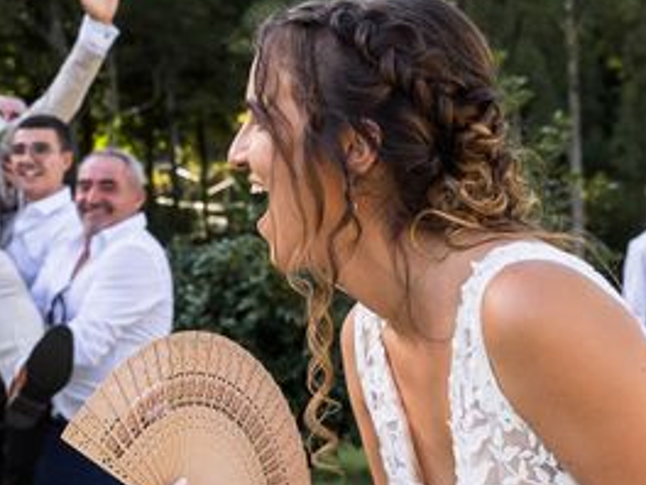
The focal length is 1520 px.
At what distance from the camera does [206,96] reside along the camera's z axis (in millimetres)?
34743

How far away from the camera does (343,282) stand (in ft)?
6.71

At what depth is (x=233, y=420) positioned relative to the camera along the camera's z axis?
2075 millimetres

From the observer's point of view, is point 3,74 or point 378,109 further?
point 3,74

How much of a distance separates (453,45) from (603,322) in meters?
0.43

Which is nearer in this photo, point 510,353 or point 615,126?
point 510,353

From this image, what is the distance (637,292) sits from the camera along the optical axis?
314 inches

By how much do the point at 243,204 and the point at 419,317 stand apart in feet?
34.3

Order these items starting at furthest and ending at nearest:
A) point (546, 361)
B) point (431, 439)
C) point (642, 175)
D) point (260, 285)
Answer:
point (642, 175), point (260, 285), point (431, 439), point (546, 361)

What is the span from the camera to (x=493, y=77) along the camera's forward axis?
206 centimetres

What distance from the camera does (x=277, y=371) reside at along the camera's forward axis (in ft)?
36.7

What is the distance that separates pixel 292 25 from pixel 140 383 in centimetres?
51

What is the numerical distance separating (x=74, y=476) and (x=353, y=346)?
11.2 ft

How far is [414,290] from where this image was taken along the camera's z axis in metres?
2.04

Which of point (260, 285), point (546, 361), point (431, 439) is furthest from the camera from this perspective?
point (260, 285)

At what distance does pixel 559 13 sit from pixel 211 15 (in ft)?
25.8

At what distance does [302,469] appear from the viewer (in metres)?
2.16

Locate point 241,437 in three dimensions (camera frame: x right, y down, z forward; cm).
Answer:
(-11, 27, 208)

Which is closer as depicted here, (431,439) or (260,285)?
(431,439)

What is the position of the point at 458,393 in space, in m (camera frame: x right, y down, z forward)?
(0.17, 0.19, 1.96)

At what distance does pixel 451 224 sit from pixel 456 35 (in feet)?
0.81

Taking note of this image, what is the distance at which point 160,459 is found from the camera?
201 cm

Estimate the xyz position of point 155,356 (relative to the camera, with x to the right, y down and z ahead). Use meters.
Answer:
(-0.22, 0.15, 2.02)
